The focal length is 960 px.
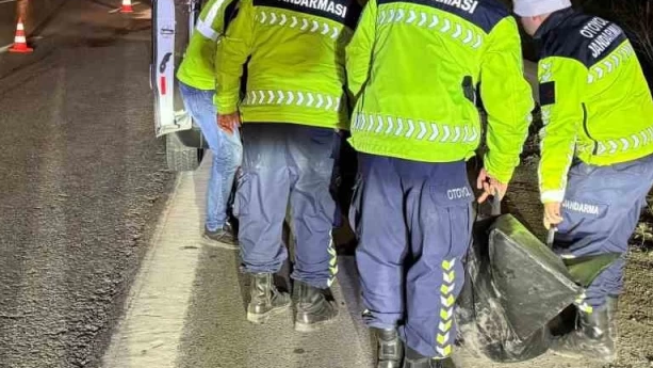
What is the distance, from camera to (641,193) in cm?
395

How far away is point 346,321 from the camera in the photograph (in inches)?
171

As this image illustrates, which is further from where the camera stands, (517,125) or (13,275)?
(13,275)

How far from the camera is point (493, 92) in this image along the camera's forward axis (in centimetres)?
339

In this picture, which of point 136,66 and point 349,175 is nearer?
point 349,175

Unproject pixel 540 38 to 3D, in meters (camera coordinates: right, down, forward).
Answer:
(0.86, -0.58, 3.79)

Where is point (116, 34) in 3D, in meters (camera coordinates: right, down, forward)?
(-3.89, -2.77, 17.78)

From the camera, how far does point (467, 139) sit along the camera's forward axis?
3447mm

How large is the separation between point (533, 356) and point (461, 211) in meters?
0.83

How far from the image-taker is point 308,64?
161 inches

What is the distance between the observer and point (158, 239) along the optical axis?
17.7 feet

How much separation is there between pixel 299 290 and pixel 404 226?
886mm

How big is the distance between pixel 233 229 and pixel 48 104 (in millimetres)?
5040

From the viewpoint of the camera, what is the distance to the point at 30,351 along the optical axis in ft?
12.8

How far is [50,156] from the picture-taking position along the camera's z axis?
24.2ft

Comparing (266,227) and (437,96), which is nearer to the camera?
(437,96)

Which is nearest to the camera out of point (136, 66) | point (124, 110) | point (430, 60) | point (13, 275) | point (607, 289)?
point (430, 60)

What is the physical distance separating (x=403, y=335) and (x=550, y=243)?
0.93 metres

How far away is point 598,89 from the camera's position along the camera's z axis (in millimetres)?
3660

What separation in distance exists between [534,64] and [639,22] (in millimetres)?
3920

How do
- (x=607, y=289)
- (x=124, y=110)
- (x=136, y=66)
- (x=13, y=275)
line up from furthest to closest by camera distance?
(x=136, y=66) > (x=124, y=110) > (x=13, y=275) > (x=607, y=289)

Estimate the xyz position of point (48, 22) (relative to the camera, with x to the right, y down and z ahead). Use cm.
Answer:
(-584, -339, 2018)

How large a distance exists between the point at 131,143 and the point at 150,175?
1.20m
